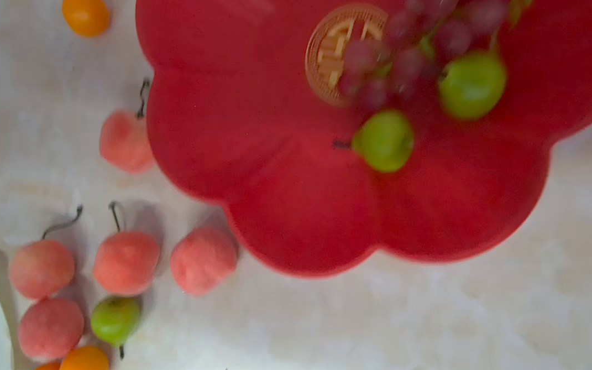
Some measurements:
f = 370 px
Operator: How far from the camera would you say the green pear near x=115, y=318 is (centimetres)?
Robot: I'd say 24.8 centimetres.
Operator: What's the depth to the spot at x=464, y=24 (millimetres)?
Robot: Roughly 195 millimetres.
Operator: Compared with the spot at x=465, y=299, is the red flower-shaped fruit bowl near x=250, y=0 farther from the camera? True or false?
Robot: True
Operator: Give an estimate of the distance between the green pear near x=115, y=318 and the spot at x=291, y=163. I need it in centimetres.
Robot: I get 15.7 centimetres.
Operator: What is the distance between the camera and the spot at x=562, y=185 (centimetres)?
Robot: Roughly 21.2 centimetres.
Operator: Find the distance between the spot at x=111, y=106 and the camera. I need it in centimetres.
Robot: It's 29.0 centimetres away.
